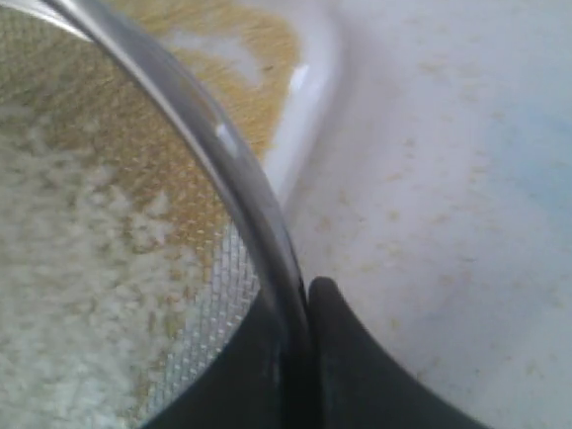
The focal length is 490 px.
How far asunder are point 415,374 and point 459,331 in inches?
1.11

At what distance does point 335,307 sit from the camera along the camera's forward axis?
9.9cm

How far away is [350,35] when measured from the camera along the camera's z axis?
19.1cm

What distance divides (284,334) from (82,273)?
90 millimetres

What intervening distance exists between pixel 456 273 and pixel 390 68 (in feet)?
0.303

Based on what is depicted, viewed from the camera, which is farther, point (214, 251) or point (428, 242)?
point (428, 242)

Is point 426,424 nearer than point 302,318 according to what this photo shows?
Yes

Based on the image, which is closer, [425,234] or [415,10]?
[415,10]

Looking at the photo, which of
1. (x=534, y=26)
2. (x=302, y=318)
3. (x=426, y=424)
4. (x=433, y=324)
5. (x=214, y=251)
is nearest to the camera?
(x=426, y=424)

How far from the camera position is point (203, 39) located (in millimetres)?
192

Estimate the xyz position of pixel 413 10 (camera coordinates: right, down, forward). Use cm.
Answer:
(5.0, -8.1, 19.0)

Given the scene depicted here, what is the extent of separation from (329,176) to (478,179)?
6.2 cm

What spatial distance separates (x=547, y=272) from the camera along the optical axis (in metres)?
0.212

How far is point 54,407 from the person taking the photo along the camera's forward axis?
0.512 feet

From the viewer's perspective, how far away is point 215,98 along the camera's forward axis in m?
0.196

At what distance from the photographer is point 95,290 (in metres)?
0.156

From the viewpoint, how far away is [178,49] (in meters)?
0.193

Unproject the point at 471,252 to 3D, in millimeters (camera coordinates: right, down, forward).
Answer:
(80, 16, 212)

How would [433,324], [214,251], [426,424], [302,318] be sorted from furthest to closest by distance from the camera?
[433,324] > [214,251] > [302,318] > [426,424]

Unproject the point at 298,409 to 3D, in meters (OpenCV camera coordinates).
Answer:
(0.002, 0.037, 0.096)

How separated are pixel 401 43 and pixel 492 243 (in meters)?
0.093

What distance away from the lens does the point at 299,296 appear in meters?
0.100

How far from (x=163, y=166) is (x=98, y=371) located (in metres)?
0.067
